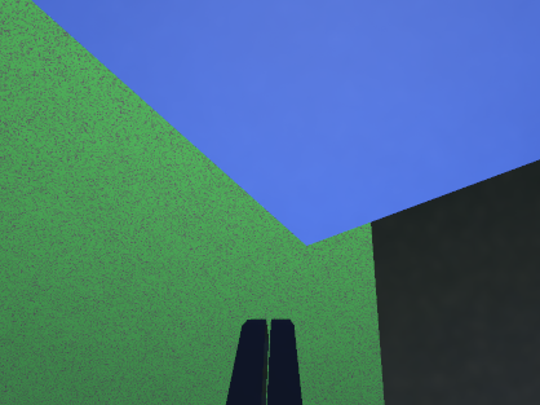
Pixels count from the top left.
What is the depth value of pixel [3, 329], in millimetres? 2702 mm
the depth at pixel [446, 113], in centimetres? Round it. 59 cm
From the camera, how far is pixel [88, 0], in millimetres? 511 mm
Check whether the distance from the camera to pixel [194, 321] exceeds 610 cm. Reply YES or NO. NO
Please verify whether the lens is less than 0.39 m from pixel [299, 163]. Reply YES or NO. NO
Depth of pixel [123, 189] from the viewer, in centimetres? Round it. 197 cm
